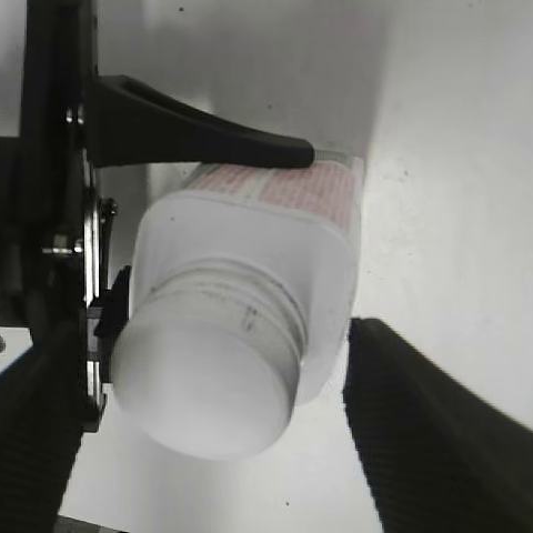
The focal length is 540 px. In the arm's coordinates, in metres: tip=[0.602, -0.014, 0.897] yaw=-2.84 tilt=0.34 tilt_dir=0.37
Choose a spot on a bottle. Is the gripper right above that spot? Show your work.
Bottle: pixel (245, 278)
Spot straight below the gripper: (217, 360)
Offset right in the picture ≈ 0.005 m
Offset up in the picture ≈ 0.020 m
Picture right, in the arm's axes = (cos(yaw), sin(yaw)) = (cos(-2.84), sin(-2.84)) = (-0.955, -0.297)
Picture up, in the arm's axes = (-sin(yaw), cos(yaw)) = (0.297, -0.955)
Move = offset right × picture right + offset up × picture up = 0.005 × (-0.955, -0.297) + 0.020 × (0.297, -0.955) = (0.001, -0.021) m
Goal = tip + move = (0.602, -0.014) + (0.001, -0.021) = (0.603, -0.035) m
Length of the move = √(0.001² + (-0.021)²) = 0.021 m
Lined up (within 0.02 m)? 0.021 ≥ 0.02, so no
